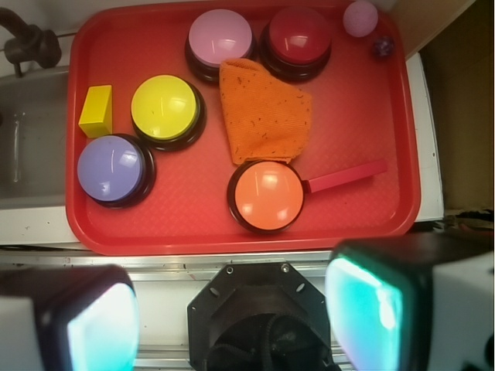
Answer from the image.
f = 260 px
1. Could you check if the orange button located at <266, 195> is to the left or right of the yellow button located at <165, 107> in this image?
right
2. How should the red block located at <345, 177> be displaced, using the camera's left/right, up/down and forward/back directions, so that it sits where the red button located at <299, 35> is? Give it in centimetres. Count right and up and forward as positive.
[-4.7, 16.1, 0.5]
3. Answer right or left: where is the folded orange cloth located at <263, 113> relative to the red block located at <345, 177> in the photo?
left
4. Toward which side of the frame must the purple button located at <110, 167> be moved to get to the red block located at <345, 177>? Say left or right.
right
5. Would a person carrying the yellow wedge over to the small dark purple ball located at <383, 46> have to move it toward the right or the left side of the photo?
right
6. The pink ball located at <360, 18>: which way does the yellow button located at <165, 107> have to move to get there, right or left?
right
